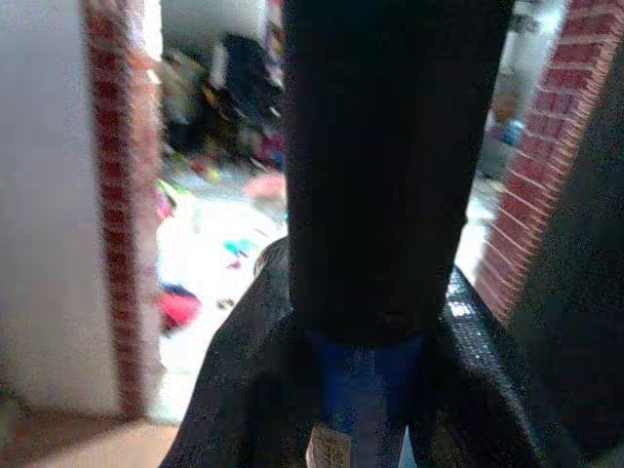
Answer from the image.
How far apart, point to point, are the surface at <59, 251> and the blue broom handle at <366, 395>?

0.968 metres

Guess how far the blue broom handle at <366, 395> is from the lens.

0.065 metres

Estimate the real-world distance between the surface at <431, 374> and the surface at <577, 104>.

0.929 metres

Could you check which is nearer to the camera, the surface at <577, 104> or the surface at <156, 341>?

the surface at <577, 104>

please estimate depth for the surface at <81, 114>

0.744 metres

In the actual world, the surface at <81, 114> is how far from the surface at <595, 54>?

0.992 metres

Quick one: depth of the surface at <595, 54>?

0.767 metres

